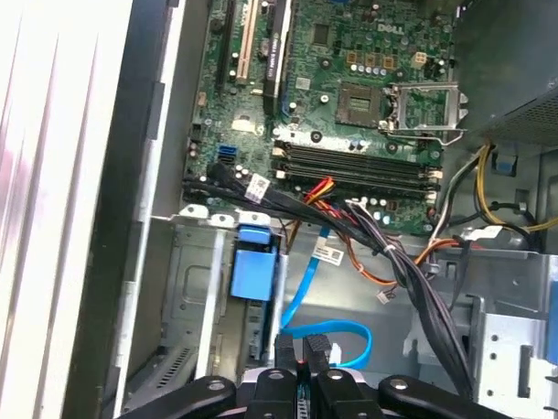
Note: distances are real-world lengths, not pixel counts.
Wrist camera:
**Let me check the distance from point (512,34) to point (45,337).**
0.488m.

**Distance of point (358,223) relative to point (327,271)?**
0.082m.

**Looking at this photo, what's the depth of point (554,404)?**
0.197m.

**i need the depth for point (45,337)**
0.346m.

